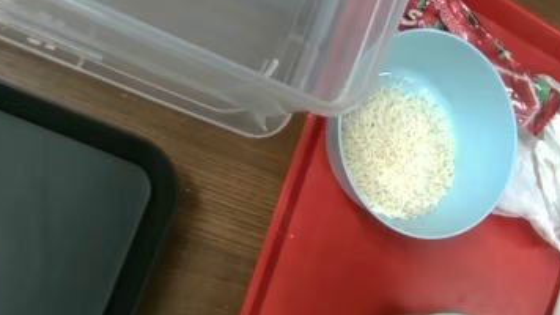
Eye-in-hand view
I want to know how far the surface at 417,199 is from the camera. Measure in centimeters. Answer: About 31.3 cm.
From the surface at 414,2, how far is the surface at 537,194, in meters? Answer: Best guess: 0.153 m.
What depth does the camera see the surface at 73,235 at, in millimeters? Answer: The surface at 73,235 sits about 269 mm away.
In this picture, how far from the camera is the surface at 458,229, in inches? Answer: That's 11.4 in.
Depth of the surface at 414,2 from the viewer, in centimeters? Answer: 33.2 cm or so.
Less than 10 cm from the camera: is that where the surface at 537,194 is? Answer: no
